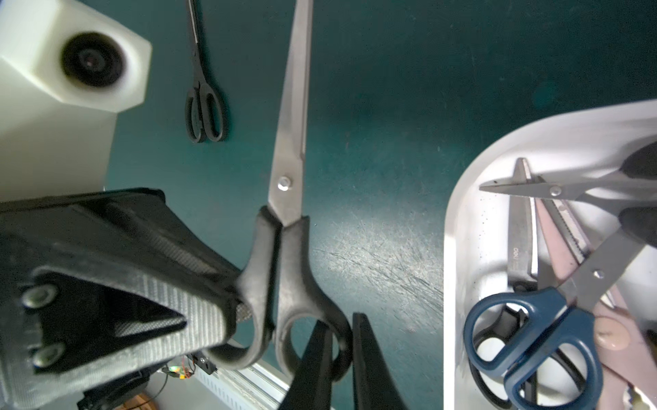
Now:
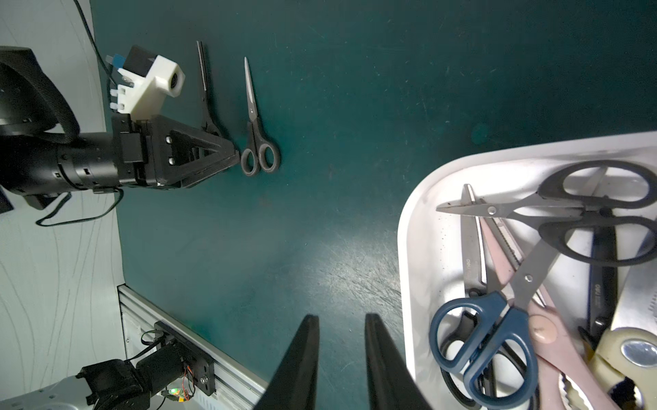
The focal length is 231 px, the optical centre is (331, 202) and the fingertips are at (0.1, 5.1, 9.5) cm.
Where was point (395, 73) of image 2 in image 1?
[436, 16]
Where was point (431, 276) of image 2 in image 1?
[467, 265]
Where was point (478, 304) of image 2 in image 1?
[529, 301]
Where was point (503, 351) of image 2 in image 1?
[555, 356]
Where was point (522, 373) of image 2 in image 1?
[577, 381]
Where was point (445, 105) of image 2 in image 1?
[501, 57]
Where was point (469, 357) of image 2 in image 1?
[515, 360]
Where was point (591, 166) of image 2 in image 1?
out of view
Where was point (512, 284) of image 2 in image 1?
[576, 280]
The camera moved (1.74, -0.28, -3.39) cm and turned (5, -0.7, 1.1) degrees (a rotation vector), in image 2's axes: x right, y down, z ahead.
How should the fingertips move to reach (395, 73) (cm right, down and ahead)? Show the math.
Match in image 1: (436, 16)
Lens distortion: small
With the camera's turn undone = (436, 16) rotated by (-5, 0.7, -1.1) degrees = (429, 44)
Disparity in x = 429 - 395 = 34 px
Pixels from centre = 429 - 331 = 98 px
Depth = (focal length * move right - pixels from centre * move ahead) / disparity = (231 * 1.74 - 98 * (-3.39)) / 34 = (401.94 - (-332.22)) / 34 = 734.16 / 34 = 21.6 cm
Right of the camera ≈ 5.9 cm
Down from the camera ≈ -11.2 cm
From the fingertips = (right, down, depth) - fingertips = (5.9, -11.2, 21.6) - (0.1, 5.1, 9.5) = (5.8, -16.3, 12.1) cm
Would the fingertips close on that exact spot? no
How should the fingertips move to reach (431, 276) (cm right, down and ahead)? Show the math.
Match in image 1: (467, 265)
Lens distortion: small
With the camera's turn undone = (467, 265) rotated by (-5, 0.7, -1.1) degrees = (476, 285)
Disparity in x = 476 - 431 = 45 px
Pixels from centre = 476 - 331 = 145 px
Depth = (focal length * move right - pixels from centre * move ahead) / disparity = (231 * 1.74 - 145 * (-3.39)) / 45 = (401.94 - (-491.55)) / 45 = 893.49 / 45 = 19.9 cm
Right of the camera ≈ 8.6 cm
Down from the camera ≈ 6.0 cm
From the fingertips = (right, down, depth) - fingertips = (8.6, 6.0, 19.9) - (0.1, 5.1, 9.5) = (8.5, 0.9, 10.4) cm
Would the fingertips close on that exact spot? no
